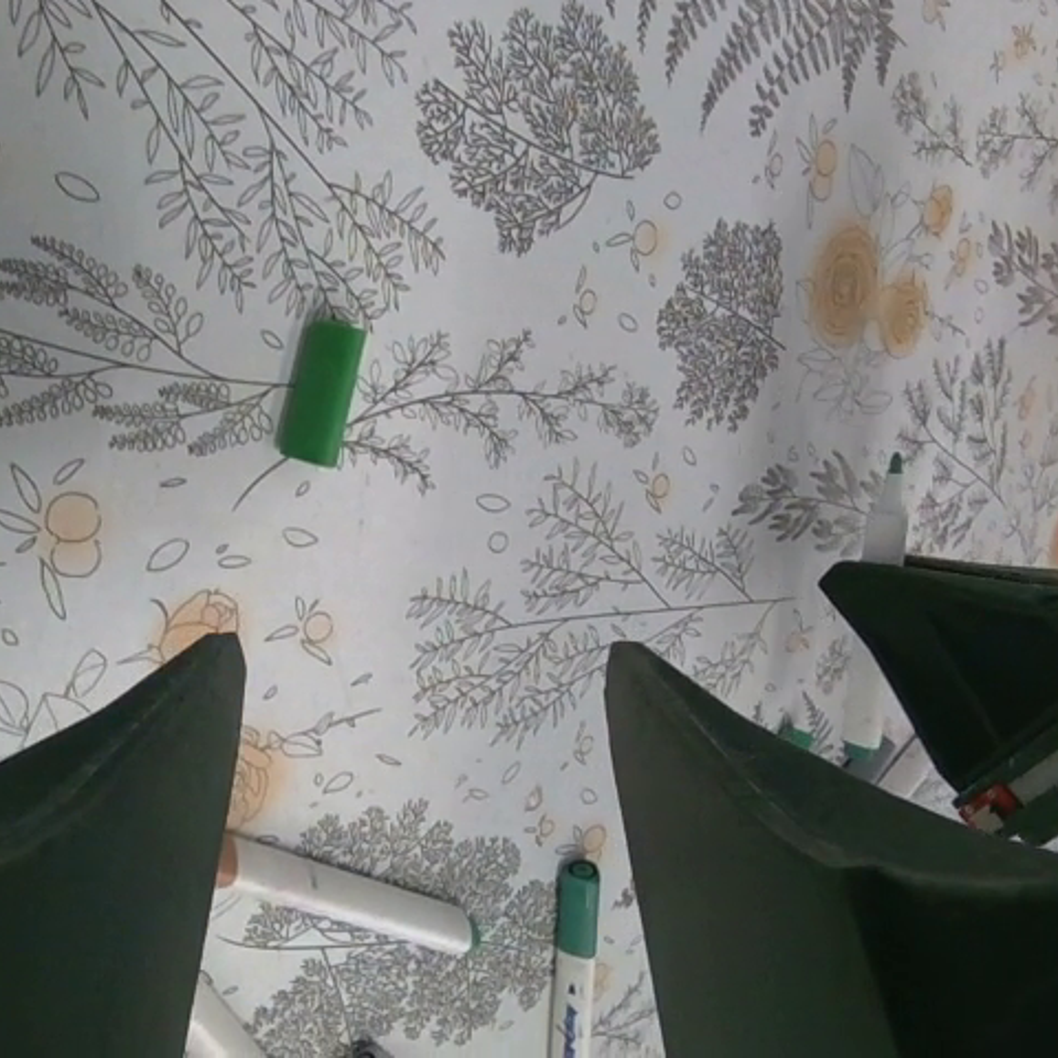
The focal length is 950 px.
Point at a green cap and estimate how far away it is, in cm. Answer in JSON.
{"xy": [578, 880], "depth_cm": 30.0}
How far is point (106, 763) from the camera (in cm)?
9.3
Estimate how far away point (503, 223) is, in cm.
22.6
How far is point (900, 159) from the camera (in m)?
0.313
